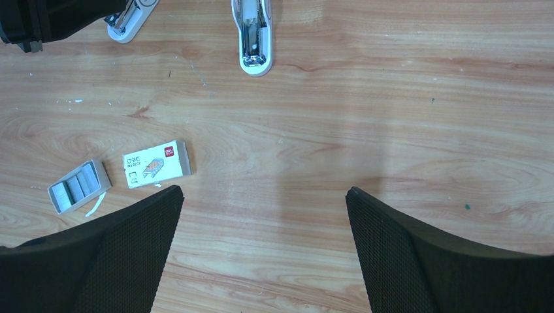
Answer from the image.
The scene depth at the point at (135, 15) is 25.7 cm.
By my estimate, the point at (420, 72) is 21.3 cm from the camera.
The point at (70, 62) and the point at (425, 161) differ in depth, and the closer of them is the point at (425, 161).
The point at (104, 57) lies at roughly 27.7 cm from the camera.
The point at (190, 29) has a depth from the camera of 25.7 cm.
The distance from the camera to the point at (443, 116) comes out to 20.8 cm.
